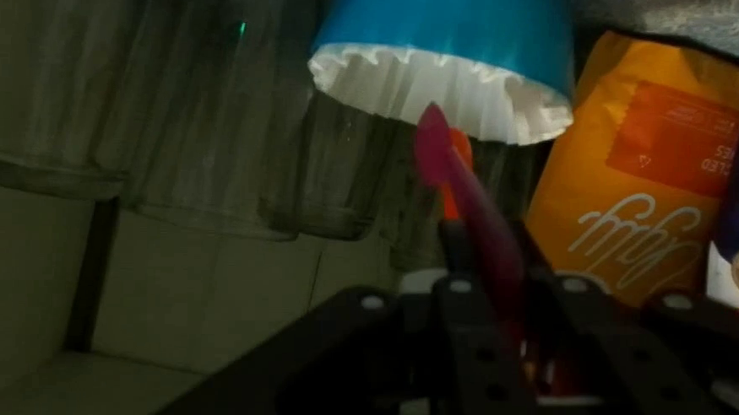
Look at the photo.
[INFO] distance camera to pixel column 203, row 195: 30.0 centimetres
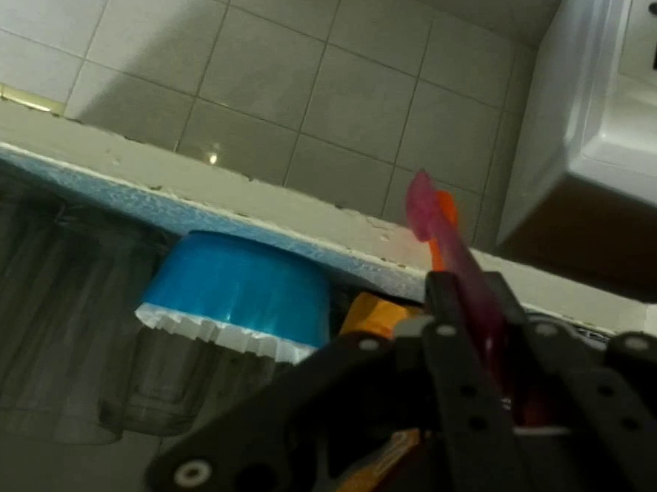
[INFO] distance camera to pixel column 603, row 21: 33.6 centimetres
